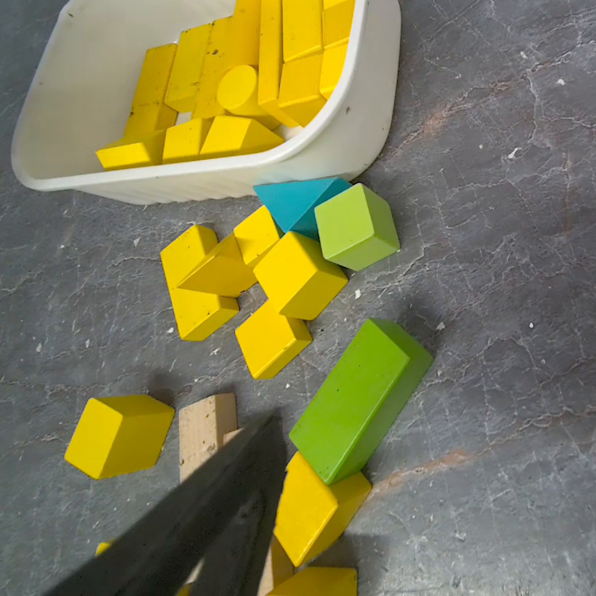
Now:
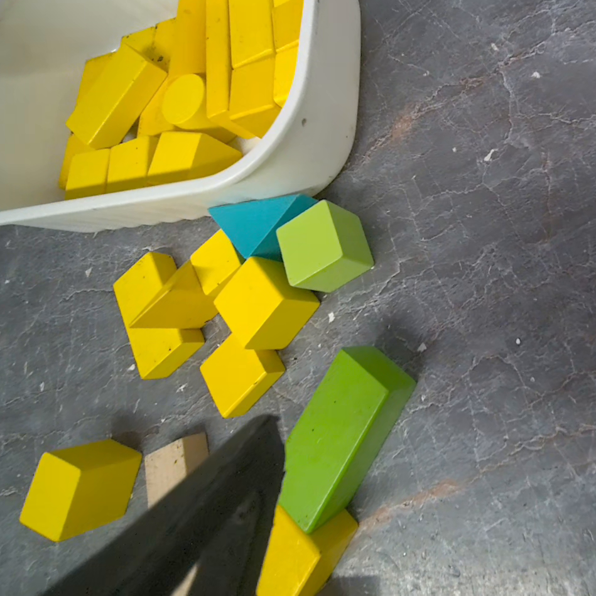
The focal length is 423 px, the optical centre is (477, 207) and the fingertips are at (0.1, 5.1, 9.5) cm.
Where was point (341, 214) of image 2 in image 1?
[374, 198]
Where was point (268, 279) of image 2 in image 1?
[304, 252]
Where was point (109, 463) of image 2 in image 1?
[146, 413]
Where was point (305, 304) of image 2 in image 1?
[335, 279]
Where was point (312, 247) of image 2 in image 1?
[347, 225]
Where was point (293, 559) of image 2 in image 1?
[313, 507]
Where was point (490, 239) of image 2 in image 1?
[509, 230]
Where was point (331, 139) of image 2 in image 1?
[370, 129]
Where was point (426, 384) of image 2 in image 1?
[442, 360]
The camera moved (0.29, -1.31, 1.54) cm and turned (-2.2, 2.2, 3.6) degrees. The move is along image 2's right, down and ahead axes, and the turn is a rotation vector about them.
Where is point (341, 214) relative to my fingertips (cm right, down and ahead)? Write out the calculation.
Match in image 1: (374, 198)
Lens distortion: small
With the camera's turn undone = (374, 198) rotated by (2.2, -2.2, -3.6) degrees = (356, 189)
Shift in y = 189 - 214 = -25 px
Pixels from centre = 189 - 207 = -18 px
Depth = (focal length * move down - pixels from centre * move ahead) / shift = (423 * (-1.31) - (-18) * 1.54) / (-25) = (-554.13 - (-27.72)) / (-25) = -526.41 / (-25) = 21.1 cm
Right of the camera = (x - centre x) * depth / focal length = (341 - 477) * 21.1 / 423 = -6.8 cm
Down from the camera = (y - centre y) * depth / focal length = (214 - 207) * 21.1 / 423 = 0.3 cm
From the fingertips = (right, down, depth) - fingertips = (-6.8, 0.3, 21.1) - (0.1, 5.1, 9.5) = (-6.9, -4.8, 11.6) cm
If I closed now, would that point be between the fingertips? no
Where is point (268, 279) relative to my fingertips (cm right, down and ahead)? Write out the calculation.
Match in image 1: (304, 252)
Lens distortion: small
With the camera's turn undone = (304, 252) rotated by (2.2, -2.2, -3.6) degrees = (288, 248)
Shift in y = 248 - 279 = -31 px
Pixels from centre = 248 - 207 = 41 px
Depth = (focal length * move down - pixels from centre * move ahead) / shift = (423 * (-1.31) - 41 * 1.54) / (-31) = (-554.13 - 63.14) / (-31) = -617.27 / (-31) = 19.9 cm
Right of the camera: about -9.8 cm
Down from the camera: about 3.2 cm
From the fingertips = (right, down, depth) - fingertips = (-9.8, 3.2, 19.9) - (0.1, 5.1, 9.5) = (-9.9, -1.9, 10.4) cm
If I closed now, would that point be between the fingertips? no
